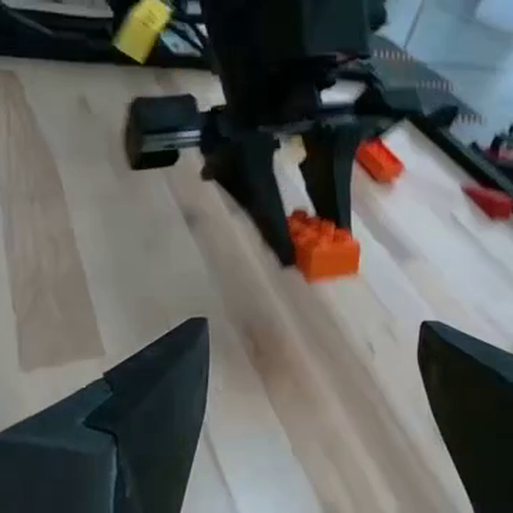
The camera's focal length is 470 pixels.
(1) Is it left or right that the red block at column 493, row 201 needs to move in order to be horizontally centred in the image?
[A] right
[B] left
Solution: [B] left
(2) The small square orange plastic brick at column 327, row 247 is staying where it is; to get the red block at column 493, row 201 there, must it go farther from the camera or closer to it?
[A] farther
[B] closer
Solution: [B] closer
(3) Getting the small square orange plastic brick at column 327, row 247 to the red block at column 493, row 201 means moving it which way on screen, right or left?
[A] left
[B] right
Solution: [B] right
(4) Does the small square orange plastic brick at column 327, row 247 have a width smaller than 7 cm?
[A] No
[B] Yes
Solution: [B] Yes
